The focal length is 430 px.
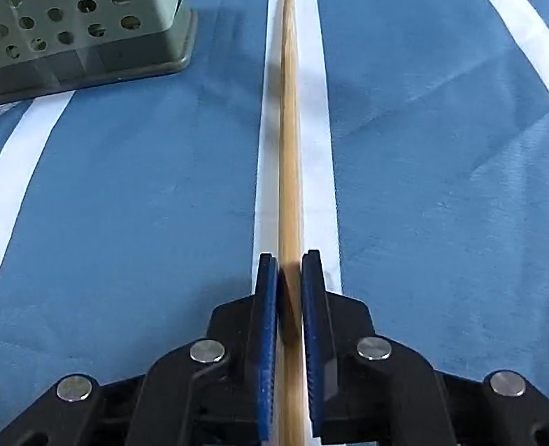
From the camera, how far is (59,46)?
186 mm

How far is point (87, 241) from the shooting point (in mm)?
155

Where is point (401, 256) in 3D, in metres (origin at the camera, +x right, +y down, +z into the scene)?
(0.041, 0.011, 0.136)

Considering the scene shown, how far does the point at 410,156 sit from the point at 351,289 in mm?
58

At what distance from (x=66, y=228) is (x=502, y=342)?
16.1 centimetres

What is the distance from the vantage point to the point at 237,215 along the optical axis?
15.3 cm

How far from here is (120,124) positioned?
7.34 inches

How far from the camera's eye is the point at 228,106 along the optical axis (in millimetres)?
183

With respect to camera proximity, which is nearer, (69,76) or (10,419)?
(10,419)

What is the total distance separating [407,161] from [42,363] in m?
0.152

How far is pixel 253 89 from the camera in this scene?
0.614ft

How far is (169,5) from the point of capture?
0.183 meters

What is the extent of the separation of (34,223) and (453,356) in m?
0.164

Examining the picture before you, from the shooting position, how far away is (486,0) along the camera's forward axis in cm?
20.9

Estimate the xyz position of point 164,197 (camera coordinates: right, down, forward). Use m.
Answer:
(-0.042, -0.009, 0.161)

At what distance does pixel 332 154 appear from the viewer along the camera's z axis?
0.162 metres

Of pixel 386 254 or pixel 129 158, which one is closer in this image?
pixel 386 254

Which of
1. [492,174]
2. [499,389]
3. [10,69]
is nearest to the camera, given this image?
[499,389]

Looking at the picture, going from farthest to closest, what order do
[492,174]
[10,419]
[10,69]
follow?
1. [10,69]
2. [492,174]
3. [10,419]

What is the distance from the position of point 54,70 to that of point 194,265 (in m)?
0.140

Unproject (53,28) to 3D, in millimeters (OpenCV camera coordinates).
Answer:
(-111, -91, 177)

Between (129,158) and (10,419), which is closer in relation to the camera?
(10,419)

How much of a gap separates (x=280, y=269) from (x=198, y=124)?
0.079 m
